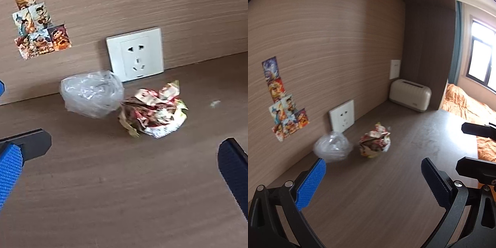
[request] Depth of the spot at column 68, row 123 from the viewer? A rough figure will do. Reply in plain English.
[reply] The scene depth at the spot at column 68, row 123 is 14 in.
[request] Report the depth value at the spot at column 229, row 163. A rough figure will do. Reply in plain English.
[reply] The spot at column 229, row 163 lies at roughly 4 in from the camera.
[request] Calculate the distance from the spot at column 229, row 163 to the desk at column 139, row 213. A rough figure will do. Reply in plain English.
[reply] Measured point to point, the spot at column 229, row 163 and the desk at column 139, row 213 are 7 in apart.
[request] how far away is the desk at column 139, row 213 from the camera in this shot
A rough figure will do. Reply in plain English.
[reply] The depth of the desk at column 139, row 213 is 10 in.
